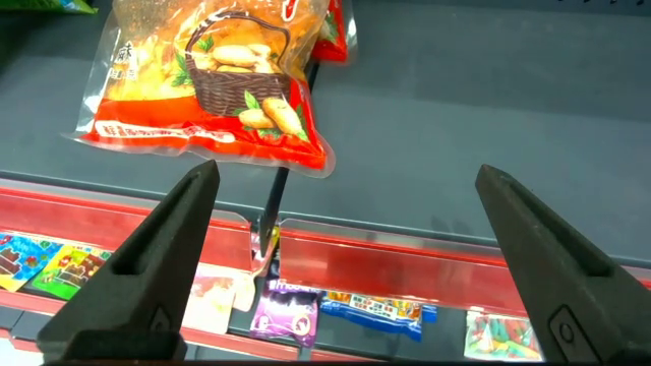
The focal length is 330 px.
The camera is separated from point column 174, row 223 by 94 mm.
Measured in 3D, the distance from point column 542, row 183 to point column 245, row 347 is 528 mm.
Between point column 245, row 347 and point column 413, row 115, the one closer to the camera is point column 413, row 115.
